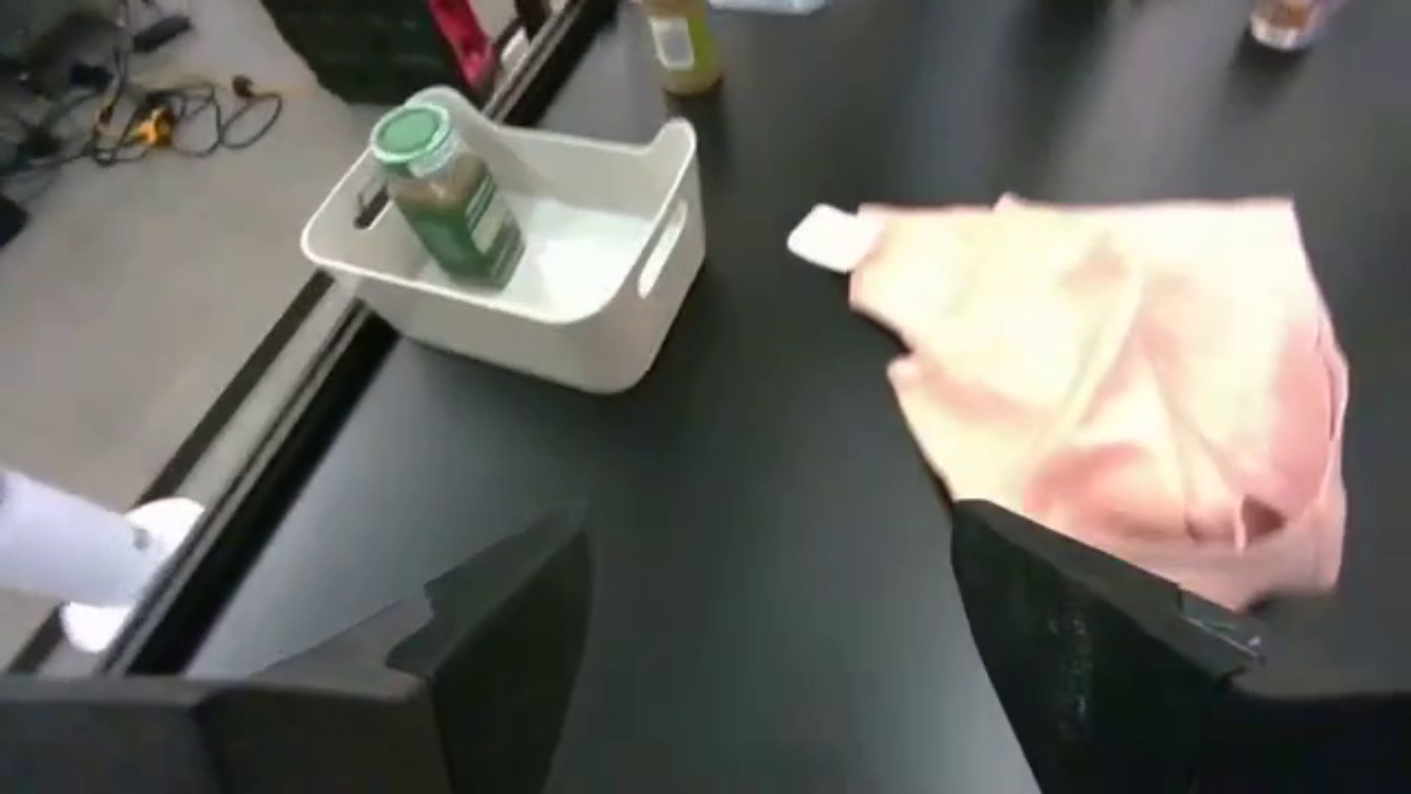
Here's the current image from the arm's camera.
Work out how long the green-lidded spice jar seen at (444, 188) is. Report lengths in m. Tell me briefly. The physical length of the green-lidded spice jar seen at (444, 188) comes to roughly 0.11 m.
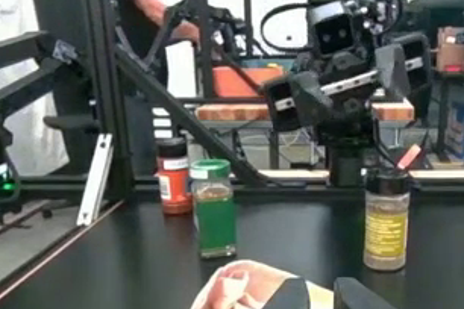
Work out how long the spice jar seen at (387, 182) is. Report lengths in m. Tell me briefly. The physical length of the spice jar seen at (387, 182) comes to roughly 0.11 m.
